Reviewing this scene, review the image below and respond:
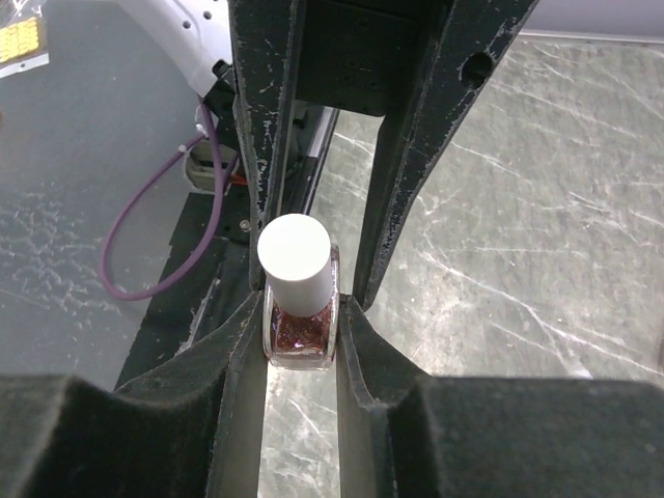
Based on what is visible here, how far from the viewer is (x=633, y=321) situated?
0.386 m

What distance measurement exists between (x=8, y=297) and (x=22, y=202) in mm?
119

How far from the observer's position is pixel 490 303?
40.5 cm

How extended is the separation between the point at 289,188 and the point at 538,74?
1.044ft

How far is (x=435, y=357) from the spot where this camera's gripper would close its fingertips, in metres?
0.270

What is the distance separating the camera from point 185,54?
34.9 cm

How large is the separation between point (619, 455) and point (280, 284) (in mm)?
74

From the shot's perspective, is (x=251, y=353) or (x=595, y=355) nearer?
(x=251, y=353)

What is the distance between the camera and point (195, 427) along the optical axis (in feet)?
0.200

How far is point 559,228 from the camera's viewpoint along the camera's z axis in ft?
1.415

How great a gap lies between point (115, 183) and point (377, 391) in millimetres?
510

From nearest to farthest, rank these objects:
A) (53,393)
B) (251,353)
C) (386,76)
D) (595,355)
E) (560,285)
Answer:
(53,393) < (251,353) < (386,76) < (595,355) < (560,285)

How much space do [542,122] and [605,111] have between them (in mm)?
69

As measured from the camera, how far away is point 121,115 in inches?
21.75

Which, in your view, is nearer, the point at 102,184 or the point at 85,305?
the point at 85,305

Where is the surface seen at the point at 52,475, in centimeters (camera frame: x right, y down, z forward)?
(-2.2, 1.8, 3.5)

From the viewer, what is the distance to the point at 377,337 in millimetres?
103

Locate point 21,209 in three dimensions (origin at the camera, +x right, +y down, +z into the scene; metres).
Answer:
(-0.357, -0.046, 0.503)

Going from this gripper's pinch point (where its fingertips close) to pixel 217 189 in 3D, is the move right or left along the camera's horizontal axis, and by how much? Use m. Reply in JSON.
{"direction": "left", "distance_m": 0.094}

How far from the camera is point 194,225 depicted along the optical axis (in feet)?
1.521

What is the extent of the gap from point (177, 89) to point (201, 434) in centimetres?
57.4

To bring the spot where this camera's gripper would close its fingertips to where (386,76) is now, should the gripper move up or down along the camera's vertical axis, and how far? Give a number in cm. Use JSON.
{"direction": "up", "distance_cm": 7.4}

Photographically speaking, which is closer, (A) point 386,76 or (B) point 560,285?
(A) point 386,76

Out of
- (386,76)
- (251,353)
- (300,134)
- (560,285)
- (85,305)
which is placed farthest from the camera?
(300,134)

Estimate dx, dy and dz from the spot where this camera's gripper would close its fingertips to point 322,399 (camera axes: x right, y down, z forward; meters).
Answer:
(0.001, 0.110, 0.233)

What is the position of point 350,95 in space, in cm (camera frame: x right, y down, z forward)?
(0.6, -5.4, 15.7)

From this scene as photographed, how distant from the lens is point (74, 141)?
1.778ft
